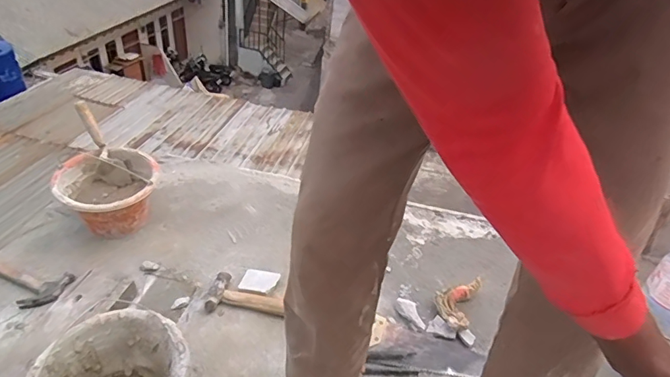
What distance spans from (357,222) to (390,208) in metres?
0.059

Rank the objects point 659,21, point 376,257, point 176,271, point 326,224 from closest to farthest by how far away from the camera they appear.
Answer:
point 659,21 → point 326,224 → point 376,257 → point 176,271

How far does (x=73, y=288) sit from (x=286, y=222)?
21.88 inches

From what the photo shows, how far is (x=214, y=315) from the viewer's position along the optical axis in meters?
1.057

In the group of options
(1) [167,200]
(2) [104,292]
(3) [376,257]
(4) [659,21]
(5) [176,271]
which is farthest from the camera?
(1) [167,200]

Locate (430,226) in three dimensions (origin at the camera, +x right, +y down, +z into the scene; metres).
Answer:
(0.291, 0.117, 1.385)

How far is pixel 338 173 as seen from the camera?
0.551 m

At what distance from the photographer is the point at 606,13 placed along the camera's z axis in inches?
17.94

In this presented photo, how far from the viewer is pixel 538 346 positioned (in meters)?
0.596

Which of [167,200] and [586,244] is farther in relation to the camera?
[167,200]

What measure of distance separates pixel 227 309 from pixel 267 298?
96mm

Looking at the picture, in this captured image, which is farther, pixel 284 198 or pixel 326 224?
pixel 284 198

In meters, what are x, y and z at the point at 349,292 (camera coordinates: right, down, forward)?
(0.022, 0.153, 0.662)

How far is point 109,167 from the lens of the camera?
4.071ft

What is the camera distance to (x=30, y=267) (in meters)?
1.118

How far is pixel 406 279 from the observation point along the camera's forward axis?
3.947 feet

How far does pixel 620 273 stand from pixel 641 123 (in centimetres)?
19.3

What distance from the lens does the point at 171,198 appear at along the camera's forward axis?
4.531 ft

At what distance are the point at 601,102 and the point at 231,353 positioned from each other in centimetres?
85.5

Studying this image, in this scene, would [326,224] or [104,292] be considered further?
[104,292]

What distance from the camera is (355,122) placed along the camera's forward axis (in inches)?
20.82

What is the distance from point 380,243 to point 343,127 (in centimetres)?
20.1

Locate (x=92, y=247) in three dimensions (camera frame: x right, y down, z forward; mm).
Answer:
(-653, 160, 1198)
